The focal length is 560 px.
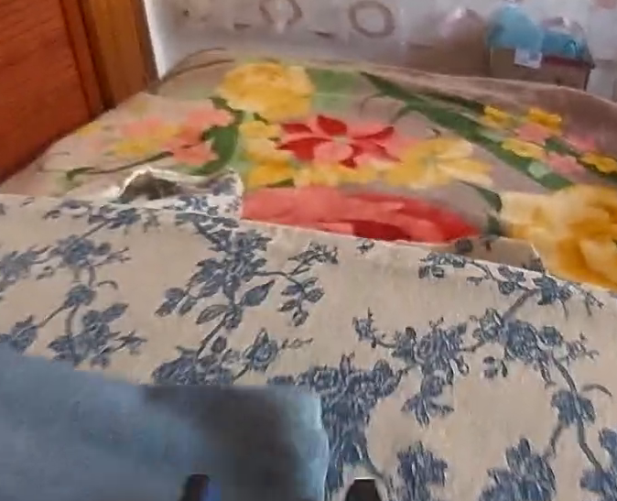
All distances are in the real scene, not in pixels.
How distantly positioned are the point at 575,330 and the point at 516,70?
1.51 m

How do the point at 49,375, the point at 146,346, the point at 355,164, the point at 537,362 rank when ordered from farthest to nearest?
the point at 355,164 → the point at 146,346 → the point at 537,362 → the point at 49,375

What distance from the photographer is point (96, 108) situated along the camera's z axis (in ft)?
4.05

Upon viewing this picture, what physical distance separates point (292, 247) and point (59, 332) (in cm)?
12.0

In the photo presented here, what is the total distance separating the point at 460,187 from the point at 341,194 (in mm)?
183

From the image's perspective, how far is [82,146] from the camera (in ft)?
3.11

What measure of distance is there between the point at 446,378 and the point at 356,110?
923mm

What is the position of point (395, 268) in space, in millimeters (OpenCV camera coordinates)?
(40, 8, 258)

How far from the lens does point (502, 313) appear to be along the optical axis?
0.23 meters

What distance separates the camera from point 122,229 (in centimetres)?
30.3

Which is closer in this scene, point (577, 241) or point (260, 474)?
point (260, 474)

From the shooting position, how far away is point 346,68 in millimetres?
1199

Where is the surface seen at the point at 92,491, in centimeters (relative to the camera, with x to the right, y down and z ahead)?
(-5.7, 6.2, 13.0)

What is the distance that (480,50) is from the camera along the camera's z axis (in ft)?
5.72

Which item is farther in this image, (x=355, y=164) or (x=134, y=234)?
(x=355, y=164)

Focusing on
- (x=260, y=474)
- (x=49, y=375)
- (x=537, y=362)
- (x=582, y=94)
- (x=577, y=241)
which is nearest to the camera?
(x=260, y=474)

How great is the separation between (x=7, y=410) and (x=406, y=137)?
0.90 metres

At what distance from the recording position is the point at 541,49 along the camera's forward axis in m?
1.54

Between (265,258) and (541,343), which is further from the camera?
(265,258)

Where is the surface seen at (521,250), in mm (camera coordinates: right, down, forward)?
(221, -6, 559)

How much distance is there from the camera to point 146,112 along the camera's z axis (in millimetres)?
1073

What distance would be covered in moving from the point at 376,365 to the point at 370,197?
0.62 meters

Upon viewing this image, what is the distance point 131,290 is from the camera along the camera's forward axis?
262 millimetres
